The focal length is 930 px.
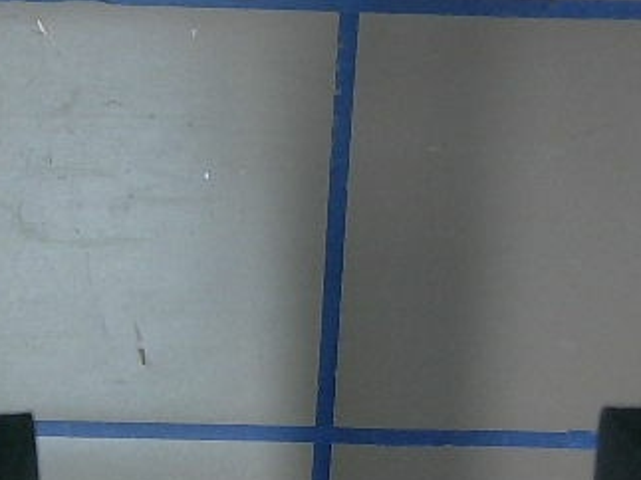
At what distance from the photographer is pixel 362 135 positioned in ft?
1.58

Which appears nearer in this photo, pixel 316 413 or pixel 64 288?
pixel 64 288

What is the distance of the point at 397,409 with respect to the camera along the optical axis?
52.6cm

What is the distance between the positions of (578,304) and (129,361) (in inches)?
9.66

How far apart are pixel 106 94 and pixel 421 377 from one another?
0.23 m

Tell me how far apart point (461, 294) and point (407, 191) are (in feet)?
0.21

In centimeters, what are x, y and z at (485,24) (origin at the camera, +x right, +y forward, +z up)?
(8.2, 47.0, 10.8)

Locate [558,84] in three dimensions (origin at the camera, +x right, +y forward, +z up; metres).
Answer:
(0.121, 0.482, 0.080)

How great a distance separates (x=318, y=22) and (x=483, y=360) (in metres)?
0.20

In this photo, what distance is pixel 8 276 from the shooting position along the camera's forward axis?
0.48m

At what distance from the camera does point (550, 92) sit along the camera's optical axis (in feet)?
1.58

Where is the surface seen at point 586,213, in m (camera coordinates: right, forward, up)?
(0.140, 0.502, 0.014)

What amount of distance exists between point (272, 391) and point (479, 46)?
21.5 centimetres

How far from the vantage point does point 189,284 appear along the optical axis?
1.625 ft

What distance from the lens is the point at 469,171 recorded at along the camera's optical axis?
491mm

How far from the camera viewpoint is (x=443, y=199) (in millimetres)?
494

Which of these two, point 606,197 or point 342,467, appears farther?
point 342,467

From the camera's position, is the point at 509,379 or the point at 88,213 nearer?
the point at 88,213

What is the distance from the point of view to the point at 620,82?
1.588 ft

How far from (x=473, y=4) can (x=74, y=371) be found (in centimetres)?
28.6

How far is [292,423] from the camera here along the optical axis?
52.3 centimetres
